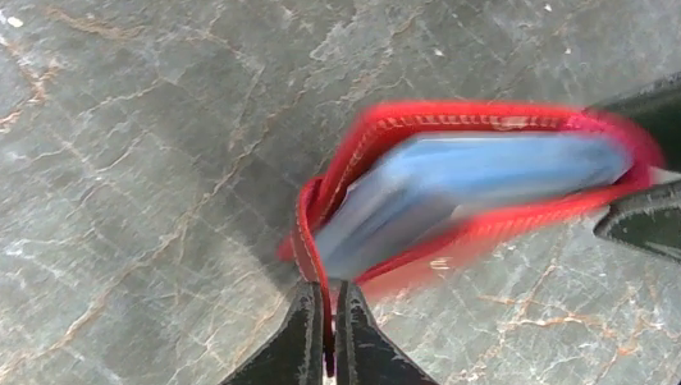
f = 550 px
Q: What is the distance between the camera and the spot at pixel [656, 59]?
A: 31.0 cm.
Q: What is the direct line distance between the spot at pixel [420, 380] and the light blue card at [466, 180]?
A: 6.2 cm.
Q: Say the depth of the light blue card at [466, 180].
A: 13.2 cm.
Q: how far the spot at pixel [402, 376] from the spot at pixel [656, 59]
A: 29.9 cm.
